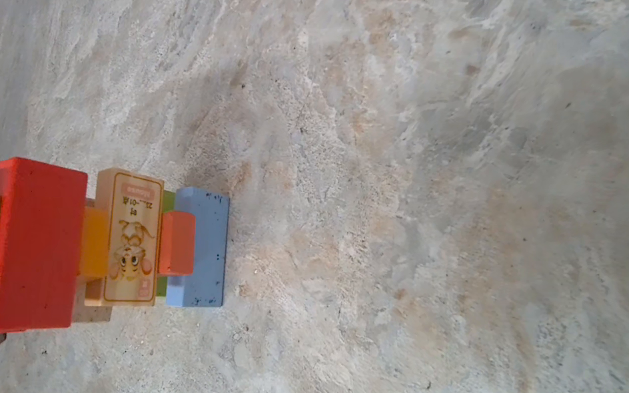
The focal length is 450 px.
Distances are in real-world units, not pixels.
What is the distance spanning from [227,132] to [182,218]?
2.72 inches

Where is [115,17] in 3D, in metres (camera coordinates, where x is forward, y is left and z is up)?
(0.392, 0.175, 0.146)

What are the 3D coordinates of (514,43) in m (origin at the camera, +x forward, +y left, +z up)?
(0.183, -0.080, 0.057)

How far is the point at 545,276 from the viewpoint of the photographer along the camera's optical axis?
0.532 feet

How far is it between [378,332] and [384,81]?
0.11 metres

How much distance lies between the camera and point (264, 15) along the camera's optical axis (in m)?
0.28

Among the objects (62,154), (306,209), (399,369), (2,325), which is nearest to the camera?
(2,325)

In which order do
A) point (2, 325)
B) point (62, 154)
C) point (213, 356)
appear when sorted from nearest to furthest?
point (2, 325) → point (213, 356) → point (62, 154)

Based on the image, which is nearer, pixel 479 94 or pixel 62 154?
pixel 479 94

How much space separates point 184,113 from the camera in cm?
30.7

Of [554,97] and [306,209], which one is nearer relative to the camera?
[554,97]

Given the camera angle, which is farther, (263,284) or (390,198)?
(263,284)

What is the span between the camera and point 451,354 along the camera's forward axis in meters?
0.18

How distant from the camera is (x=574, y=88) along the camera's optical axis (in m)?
0.17

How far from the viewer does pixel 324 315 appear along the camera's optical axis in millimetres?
214

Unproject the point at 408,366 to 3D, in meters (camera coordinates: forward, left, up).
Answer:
(0.186, -0.038, -0.066)

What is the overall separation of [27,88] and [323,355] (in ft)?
1.50

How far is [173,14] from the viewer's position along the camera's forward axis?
337 mm

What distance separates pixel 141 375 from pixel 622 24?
0.990ft

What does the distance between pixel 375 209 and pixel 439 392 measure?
76mm

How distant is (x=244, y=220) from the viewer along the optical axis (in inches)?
10.05

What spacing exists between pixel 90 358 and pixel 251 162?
19.0 cm

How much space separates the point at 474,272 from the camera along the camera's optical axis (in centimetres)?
17.7
